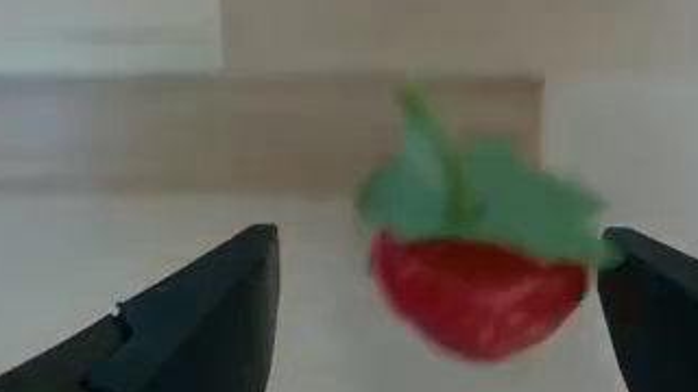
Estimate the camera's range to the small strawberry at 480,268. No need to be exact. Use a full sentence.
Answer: The small strawberry at 480,268 lies at roughly 5 inches from the camera.
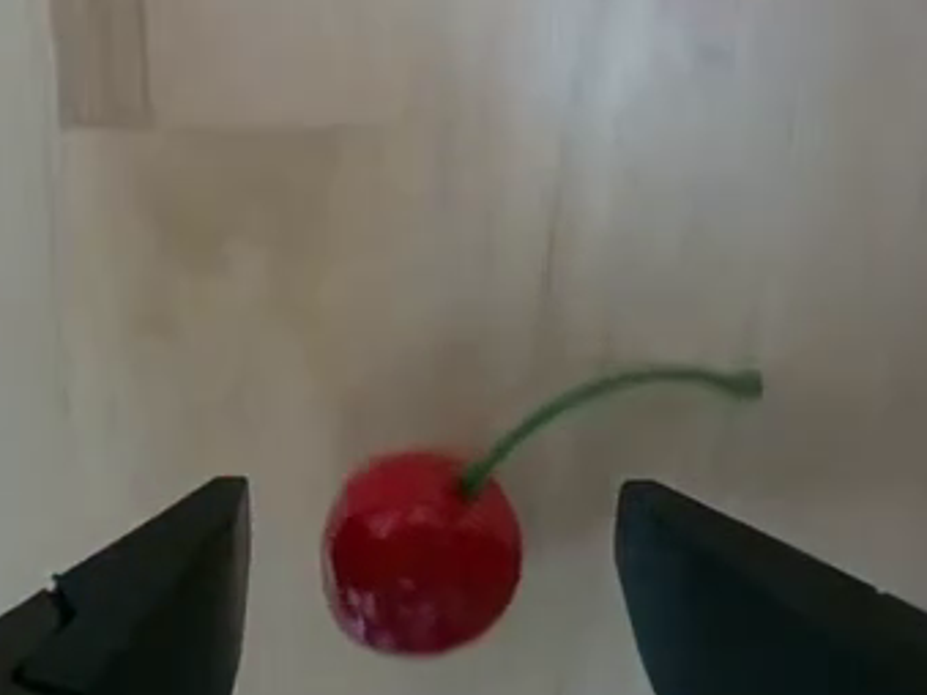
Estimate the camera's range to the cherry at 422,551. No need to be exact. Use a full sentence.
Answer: The cherry at 422,551 lies at roughly 5 inches from the camera.
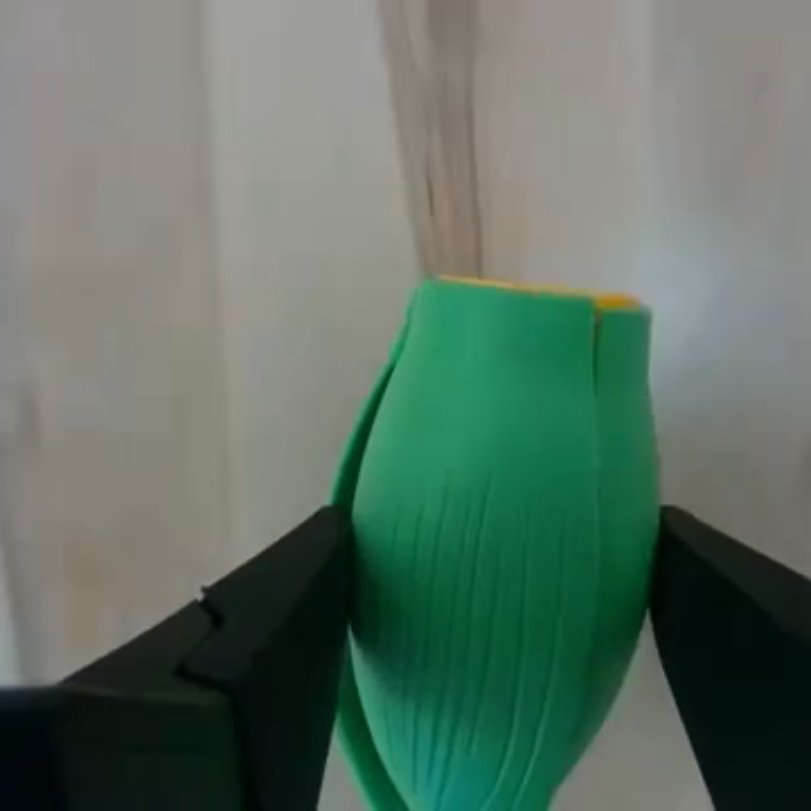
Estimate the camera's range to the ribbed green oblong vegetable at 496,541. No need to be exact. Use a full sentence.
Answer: The ribbed green oblong vegetable at 496,541 lies at roughly 4 inches from the camera.
